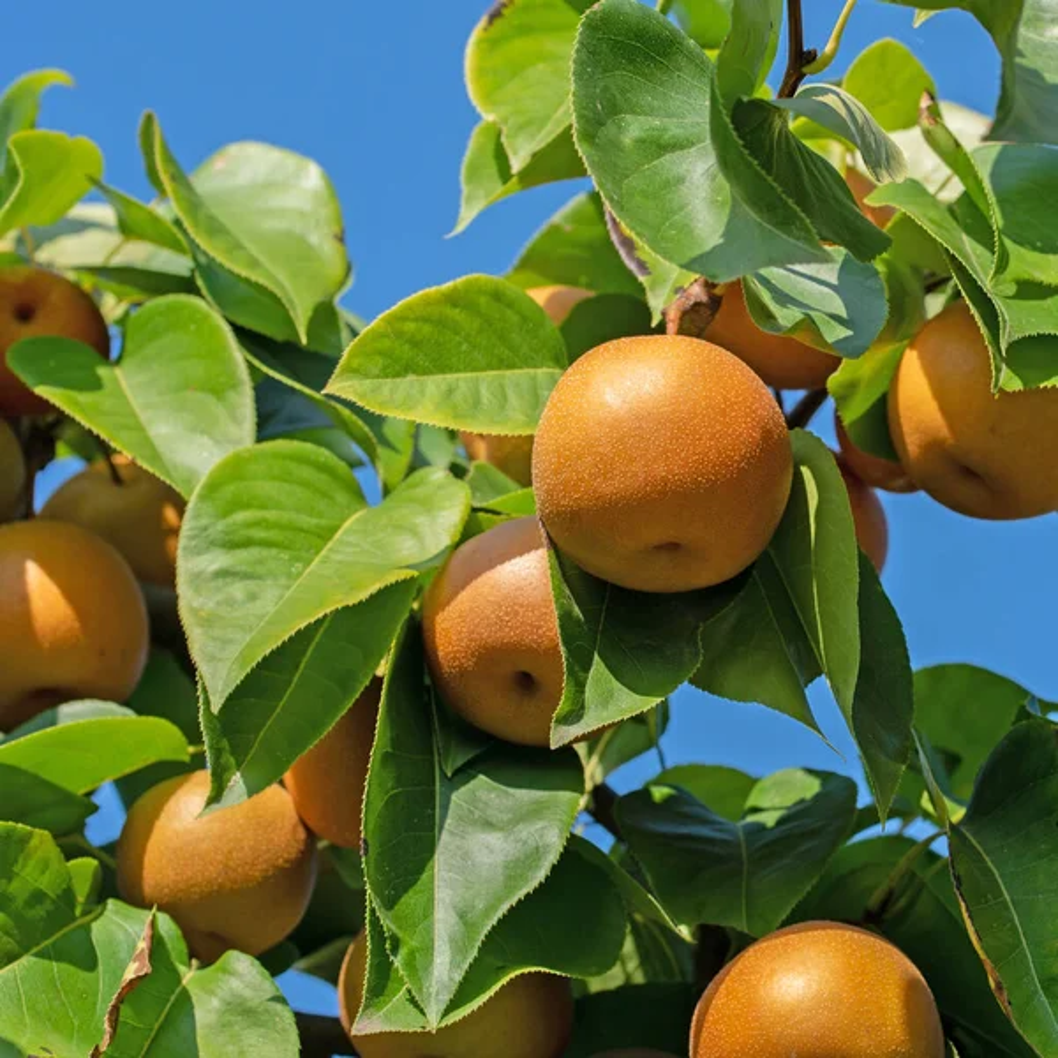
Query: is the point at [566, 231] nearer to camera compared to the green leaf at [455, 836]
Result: no
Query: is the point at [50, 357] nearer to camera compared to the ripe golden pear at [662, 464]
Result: no
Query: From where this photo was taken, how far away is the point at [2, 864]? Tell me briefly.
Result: Depth: 0.922 m.
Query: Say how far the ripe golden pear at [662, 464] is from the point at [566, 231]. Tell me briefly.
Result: Just about 0.304 m.
